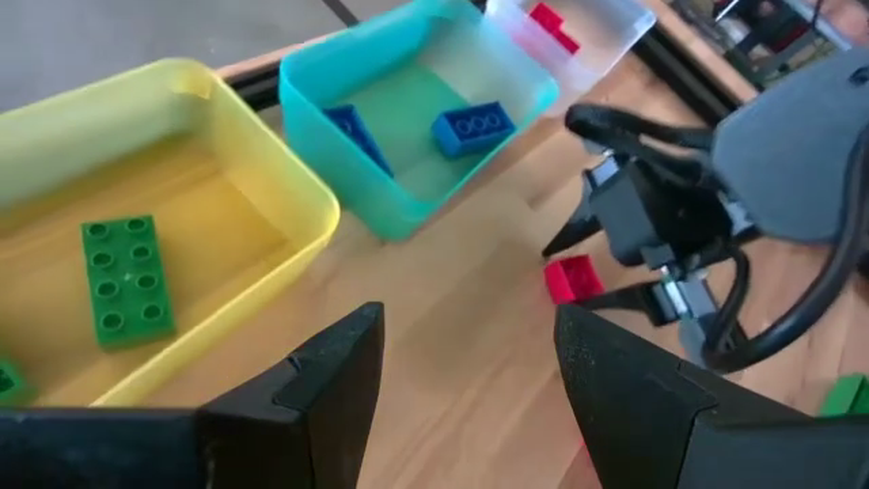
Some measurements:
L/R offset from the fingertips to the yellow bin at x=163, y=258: Left by 16.3 cm
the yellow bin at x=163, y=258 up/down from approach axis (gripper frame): Down by 3.3 cm
